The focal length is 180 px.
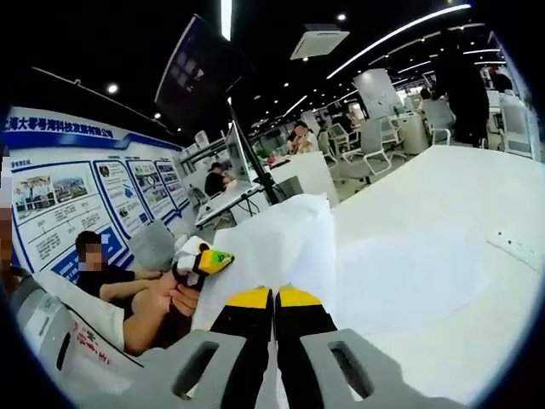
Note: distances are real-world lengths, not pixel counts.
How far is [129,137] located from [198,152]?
2218mm

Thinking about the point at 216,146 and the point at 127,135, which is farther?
the point at 216,146

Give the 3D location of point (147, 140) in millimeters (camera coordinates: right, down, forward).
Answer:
(-2525, -1341, 2789)

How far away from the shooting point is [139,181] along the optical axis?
6.943 feet

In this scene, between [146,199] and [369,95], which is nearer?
[146,199]

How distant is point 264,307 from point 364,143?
2335 mm

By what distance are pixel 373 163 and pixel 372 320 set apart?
2.086m

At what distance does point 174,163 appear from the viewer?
3957mm

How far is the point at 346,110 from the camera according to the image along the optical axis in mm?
4443

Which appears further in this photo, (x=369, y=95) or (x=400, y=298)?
(x=369, y=95)

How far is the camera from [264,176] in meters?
0.776

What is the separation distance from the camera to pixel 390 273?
9.18 inches

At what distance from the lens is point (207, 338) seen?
54 mm

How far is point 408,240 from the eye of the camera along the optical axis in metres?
0.268

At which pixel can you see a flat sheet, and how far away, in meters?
[409, 273], 0.209 meters

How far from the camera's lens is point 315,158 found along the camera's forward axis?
6.349 feet

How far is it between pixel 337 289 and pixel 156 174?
3.462 meters

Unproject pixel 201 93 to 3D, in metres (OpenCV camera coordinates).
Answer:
(-0.295, -0.467, 0.588)
